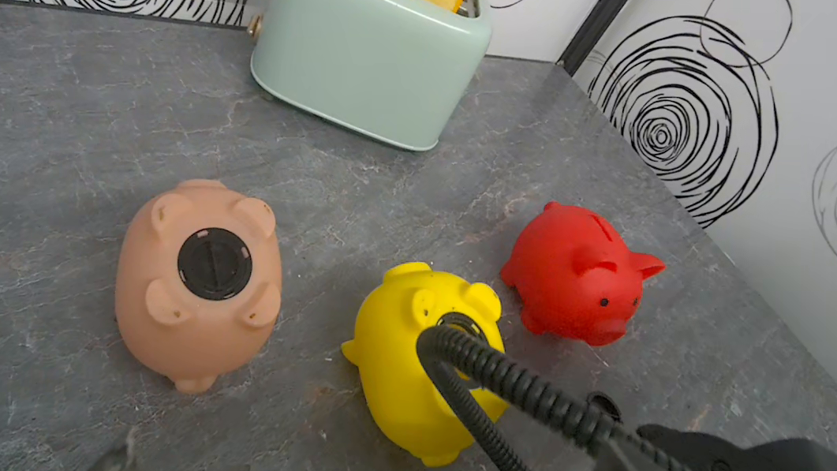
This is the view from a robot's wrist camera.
[request] Which side of the red piggy bank at <573, 271>, right or left as the camera sees it, would you poke so that it slides closer to the pale pink piggy bank at <200, 259>?
[reply] right
[request] Picture this frame reflected across its vertical center line. On which side of the red piggy bank at <573, 271>, left or right, does the pale pink piggy bank at <200, 259> land?
[reply] right
